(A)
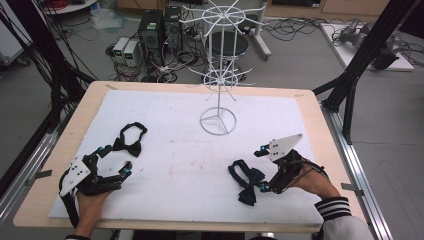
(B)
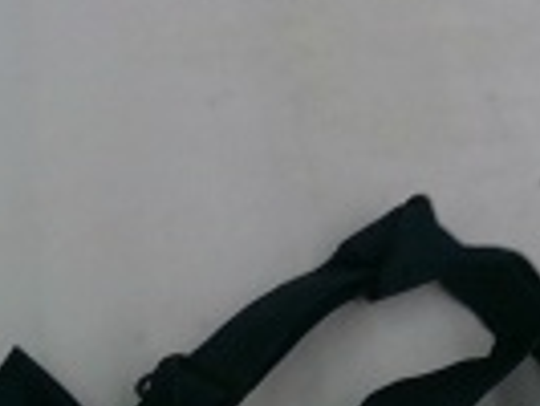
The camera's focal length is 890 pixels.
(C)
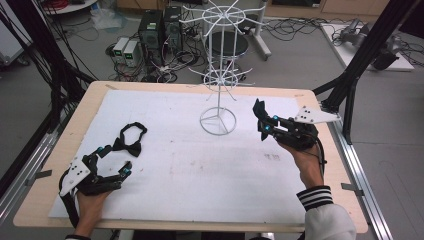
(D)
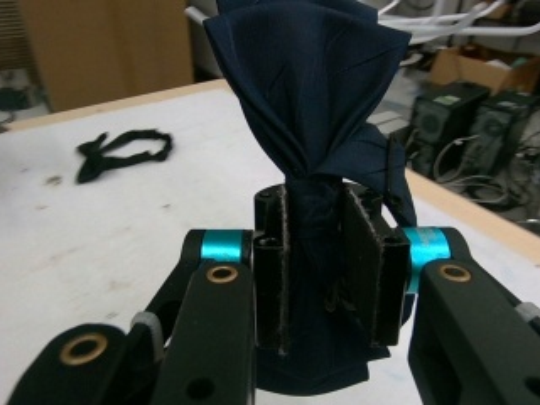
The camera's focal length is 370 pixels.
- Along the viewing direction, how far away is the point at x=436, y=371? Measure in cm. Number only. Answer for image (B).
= 18.4
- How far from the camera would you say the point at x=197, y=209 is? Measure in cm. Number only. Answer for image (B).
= 20.9
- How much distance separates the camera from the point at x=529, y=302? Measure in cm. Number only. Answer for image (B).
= 19.4
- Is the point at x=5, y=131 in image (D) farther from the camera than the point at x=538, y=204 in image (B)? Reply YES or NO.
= YES
